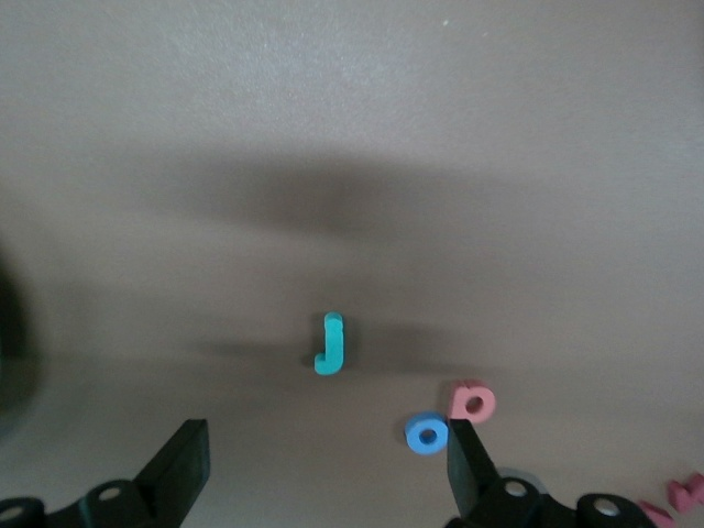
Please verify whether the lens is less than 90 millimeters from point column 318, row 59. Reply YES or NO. NO
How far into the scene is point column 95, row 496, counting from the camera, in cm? Close to 10.3 centimeters.
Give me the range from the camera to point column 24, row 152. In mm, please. It's 191 millimeters away.
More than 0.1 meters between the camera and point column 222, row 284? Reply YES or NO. YES
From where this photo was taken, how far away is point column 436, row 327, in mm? 234 millimeters from the camera.
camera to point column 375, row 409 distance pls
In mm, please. I'd estimate 247 millimeters.
